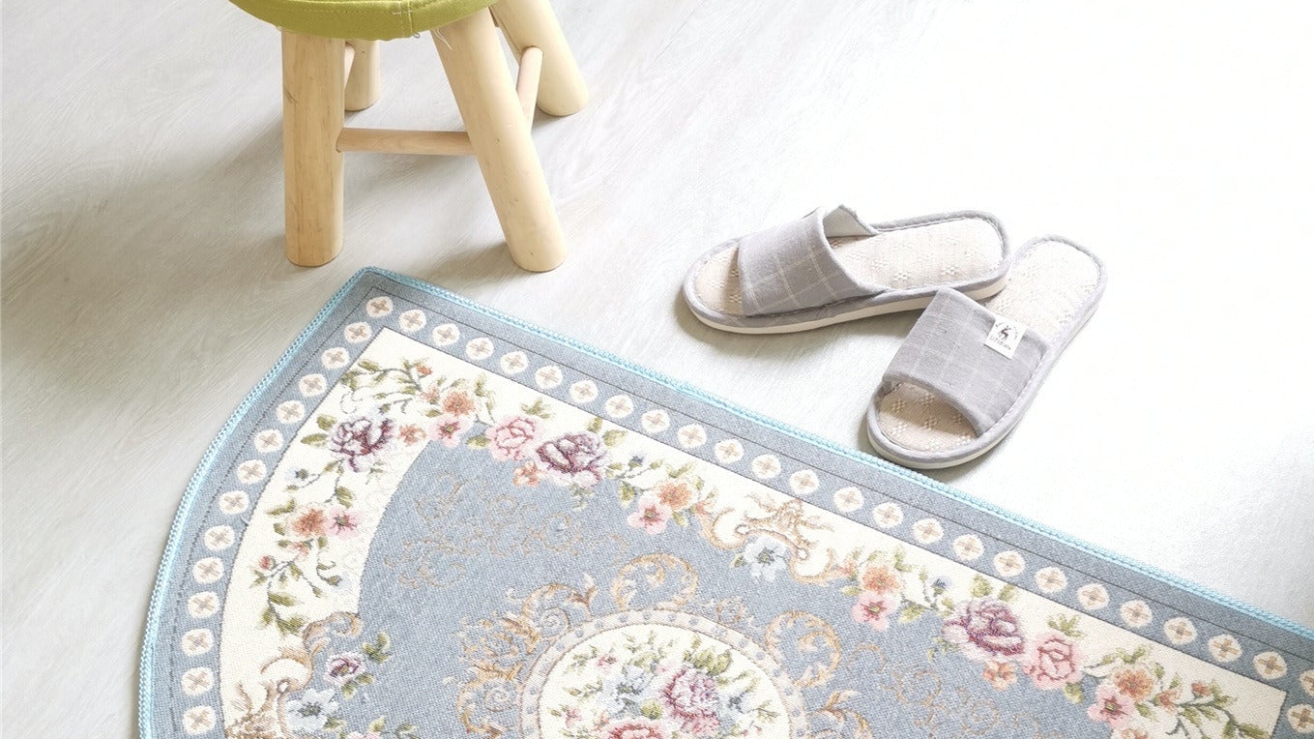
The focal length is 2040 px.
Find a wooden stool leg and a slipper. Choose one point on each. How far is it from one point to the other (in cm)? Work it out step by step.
Wooden stool leg: at (501, 140), depth ≈ 155.4 cm
Slipper: at (841, 270), depth ≈ 156.7 cm
Gap in the image plane ≈ 27.8 cm
Depth gap = 156.7 − 155.4 = 1.3 cm
Straight-line distance = √(gap in the image plane² + depth gap²) = √(27.8² + 1.3²) = 27.8 cm
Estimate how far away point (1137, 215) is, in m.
1.66
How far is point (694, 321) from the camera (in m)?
1.62
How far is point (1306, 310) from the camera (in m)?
1.60
